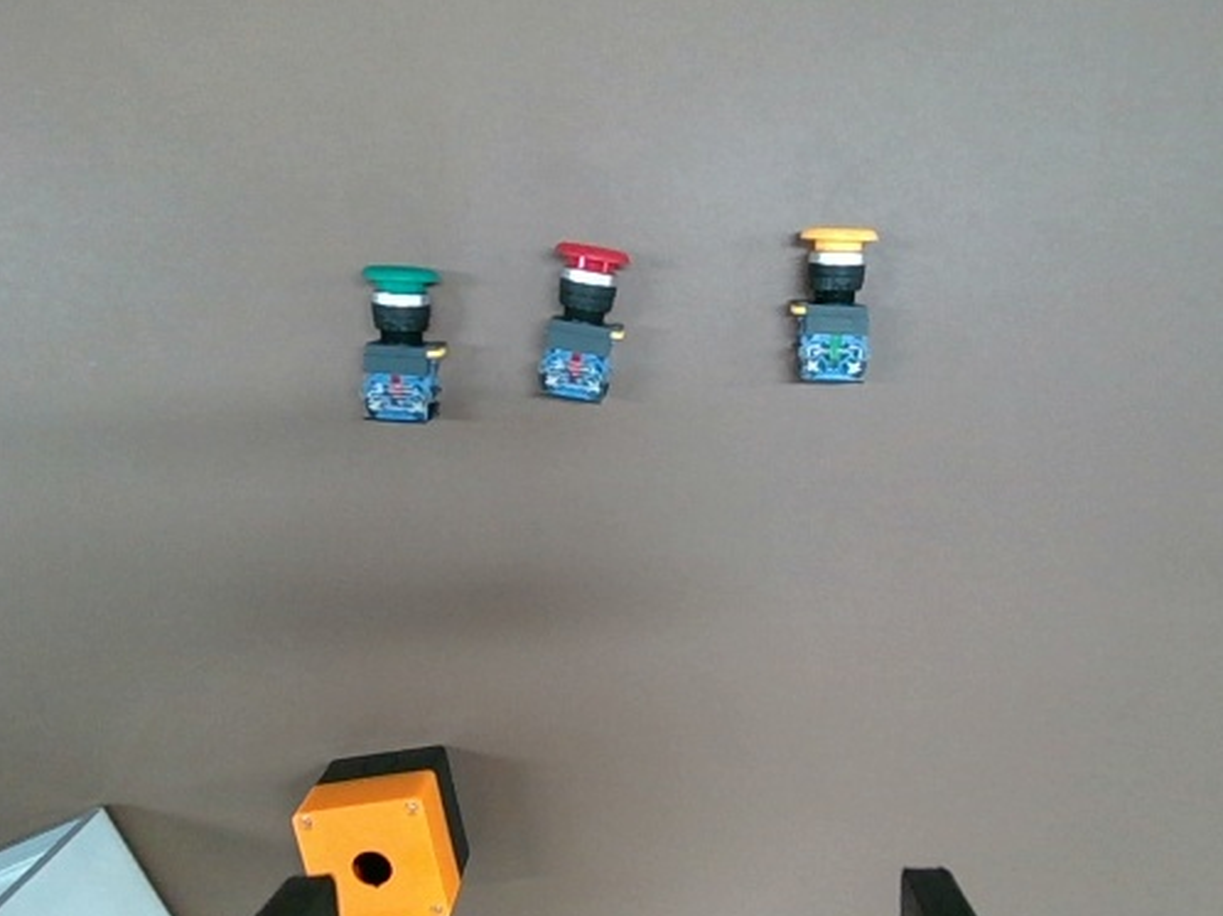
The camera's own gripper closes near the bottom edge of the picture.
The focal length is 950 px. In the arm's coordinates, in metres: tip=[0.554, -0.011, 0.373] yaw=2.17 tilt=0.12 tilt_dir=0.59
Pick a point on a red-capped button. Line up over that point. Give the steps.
Red-capped button: at (588, 256)
Where the gripper would land: (657, 491)
Offset right in the image ≈ -0.031 m
Offset up in the image ≈ 0.124 m
Image right, in the arm's axes = (cos(yaw), sin(yaw)) = (cos(2.17), sin(2.17)) = (-0.564, 0.826)
Image up, in the arm's axes = (-sin(yaw), cos(yaw)) = (-0.826, -0.564)
Move = offset right × image right + offset up × image up = -0.031 × (-0.564, 0.826) + 0.124 × (-0.826, -0.564) = (-0.085, -0.096) m
New position = tip + move = (0.554, -0.011) + (-0.085, -0.096) = (0.469, -0.107) m
Length of the move = √((-0.085)² + (-0.096)²) = 0.128 m
Already lined up (within 0.02 m)? 0.128 ≥ 0.02, so no
